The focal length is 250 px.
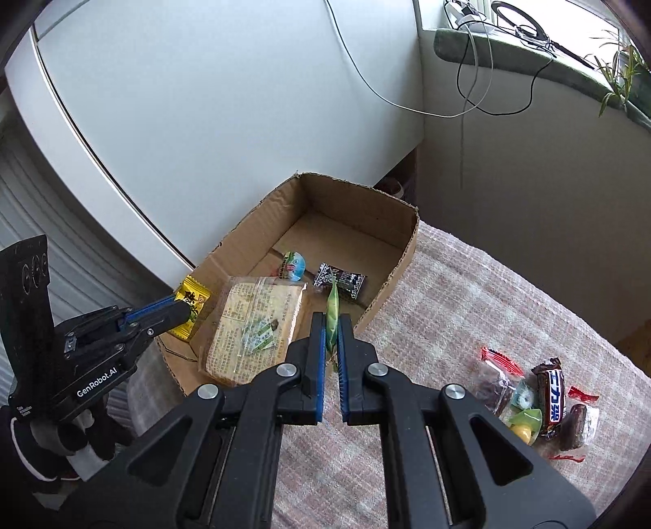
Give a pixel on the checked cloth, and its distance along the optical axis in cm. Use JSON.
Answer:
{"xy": [467, 309], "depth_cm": 21.6}

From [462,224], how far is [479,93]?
402 mm

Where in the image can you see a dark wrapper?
[341, 280]

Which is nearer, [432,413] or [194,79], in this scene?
[432,413]

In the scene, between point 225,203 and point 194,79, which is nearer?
point 194,79

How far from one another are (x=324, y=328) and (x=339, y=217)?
8.38 inches

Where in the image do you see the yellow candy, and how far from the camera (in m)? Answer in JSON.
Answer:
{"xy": [191, 299], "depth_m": 0.173}

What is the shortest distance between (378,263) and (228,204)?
0.200 meters

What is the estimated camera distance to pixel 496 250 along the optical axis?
62.6cm

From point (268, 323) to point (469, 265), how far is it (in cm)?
21.3

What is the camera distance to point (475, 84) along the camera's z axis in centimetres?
36.5

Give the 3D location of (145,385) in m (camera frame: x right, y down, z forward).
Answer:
(-0.240, 0.170, 0.234)

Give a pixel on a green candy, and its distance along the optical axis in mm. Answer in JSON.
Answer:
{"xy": [332, 309], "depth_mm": 122}

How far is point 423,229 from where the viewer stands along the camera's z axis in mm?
281

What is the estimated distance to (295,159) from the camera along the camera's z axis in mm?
346

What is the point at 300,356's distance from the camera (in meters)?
0.091

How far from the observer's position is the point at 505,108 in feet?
1.159

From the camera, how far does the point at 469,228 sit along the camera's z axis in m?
0.660

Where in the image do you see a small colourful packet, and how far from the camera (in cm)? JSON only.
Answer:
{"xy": [293, 265], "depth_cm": 26.4}

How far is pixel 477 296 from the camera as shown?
0.220 m

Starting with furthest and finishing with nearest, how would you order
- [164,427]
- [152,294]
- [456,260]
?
[152,294] > [456,260] > [164,427]

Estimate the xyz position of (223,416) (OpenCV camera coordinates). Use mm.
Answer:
(-31, 48, 60)

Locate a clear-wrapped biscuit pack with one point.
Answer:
[256, 325]
